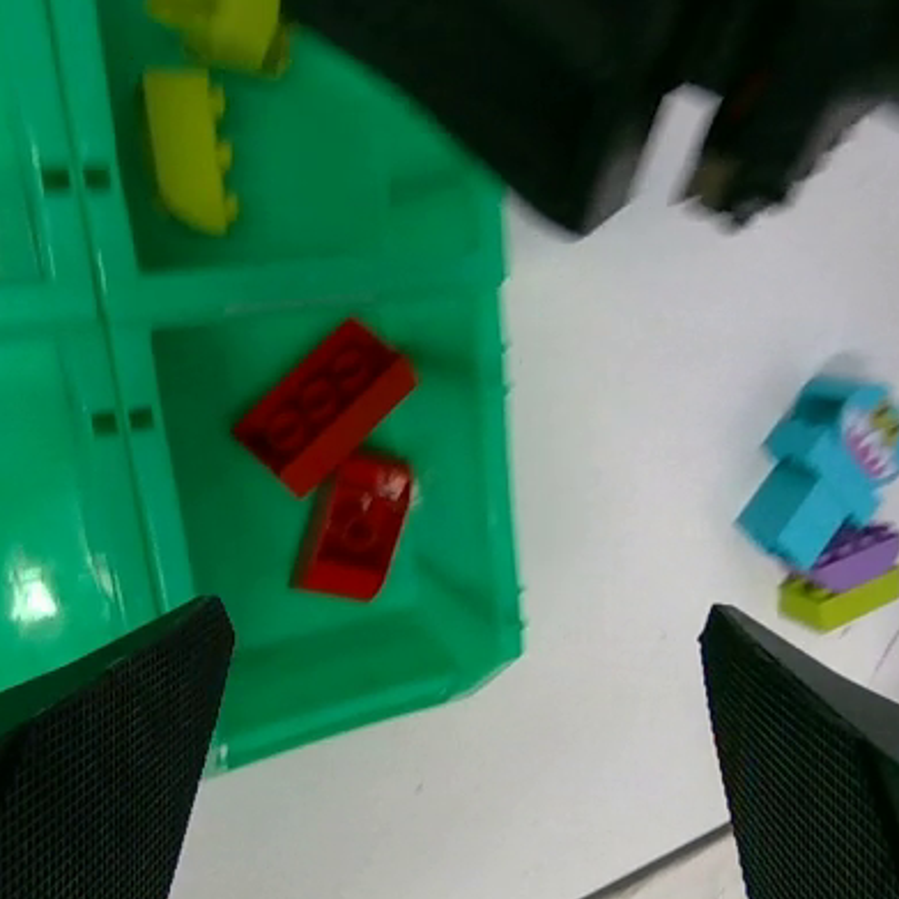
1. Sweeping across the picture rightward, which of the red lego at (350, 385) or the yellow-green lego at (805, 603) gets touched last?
The yellow-green lego
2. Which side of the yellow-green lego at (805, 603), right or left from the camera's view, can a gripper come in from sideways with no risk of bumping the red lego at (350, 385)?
Right
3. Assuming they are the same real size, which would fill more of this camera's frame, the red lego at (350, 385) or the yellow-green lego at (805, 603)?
The red lego
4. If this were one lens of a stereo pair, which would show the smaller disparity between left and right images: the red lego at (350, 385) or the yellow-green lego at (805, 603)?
The yellow-green lego
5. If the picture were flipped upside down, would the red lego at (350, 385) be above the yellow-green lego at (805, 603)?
No
